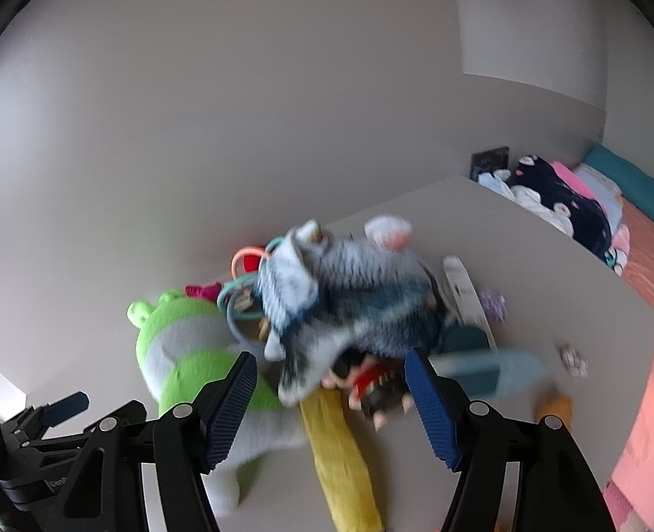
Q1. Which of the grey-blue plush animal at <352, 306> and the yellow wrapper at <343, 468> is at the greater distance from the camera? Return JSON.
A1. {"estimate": "yellow wrapper"}

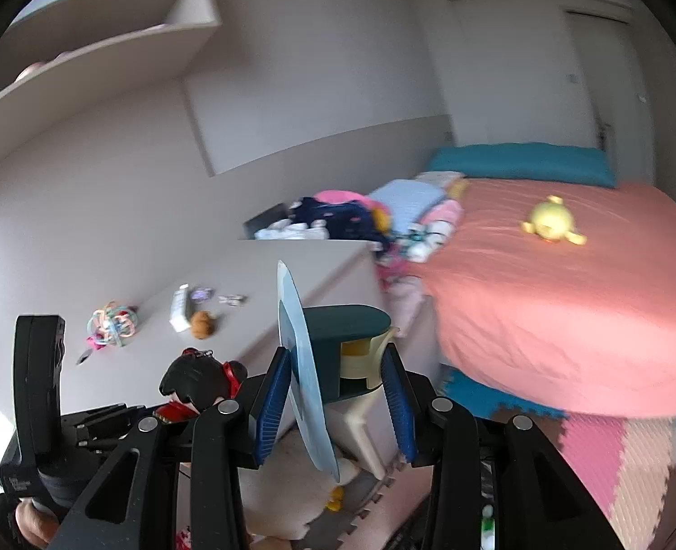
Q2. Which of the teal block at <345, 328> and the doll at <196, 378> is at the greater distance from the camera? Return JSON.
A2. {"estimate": "doll"}

